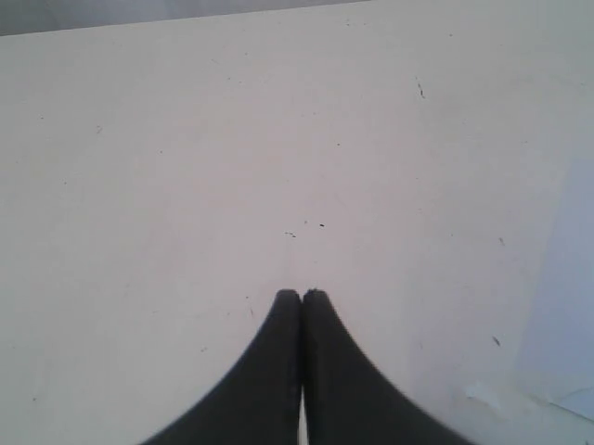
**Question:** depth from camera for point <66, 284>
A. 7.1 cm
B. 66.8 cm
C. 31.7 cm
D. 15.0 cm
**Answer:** C. 31.7 cm

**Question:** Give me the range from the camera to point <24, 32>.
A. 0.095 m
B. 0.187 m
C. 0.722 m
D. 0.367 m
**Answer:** C. 0.722 m

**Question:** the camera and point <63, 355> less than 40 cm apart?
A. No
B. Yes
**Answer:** B. Yes

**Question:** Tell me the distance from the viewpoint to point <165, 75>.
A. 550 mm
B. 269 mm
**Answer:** A. 550 mm

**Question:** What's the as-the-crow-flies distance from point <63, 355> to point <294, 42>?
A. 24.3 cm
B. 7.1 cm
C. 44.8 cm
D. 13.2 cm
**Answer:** C. 44.8 cm

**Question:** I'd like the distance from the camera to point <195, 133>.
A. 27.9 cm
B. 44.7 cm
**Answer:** B. 44.7 cm

